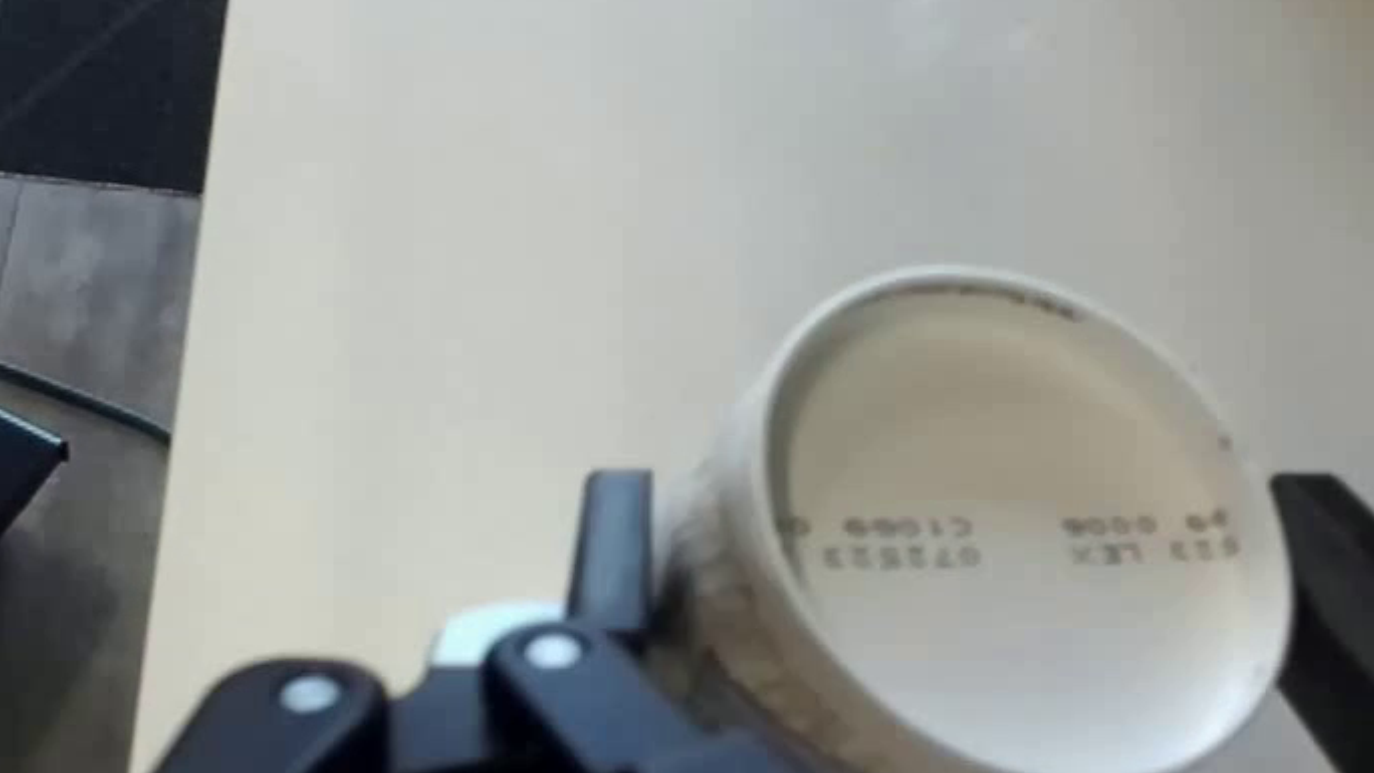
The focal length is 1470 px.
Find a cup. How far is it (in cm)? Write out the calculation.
Pixel: (979, 591)
Edges: (737, 406), (1233, 731)
Size in the image = √((1233 - 737)² + (731 - 406)²) = 593 px
Physical size ≈ 5.9 cm
Distance = focal length × physical size / size in the image = 1470 × 5.9 / 593 = 14.6 cm
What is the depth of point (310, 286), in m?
0.28
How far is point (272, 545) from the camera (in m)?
0.25
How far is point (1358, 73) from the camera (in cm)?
40.8
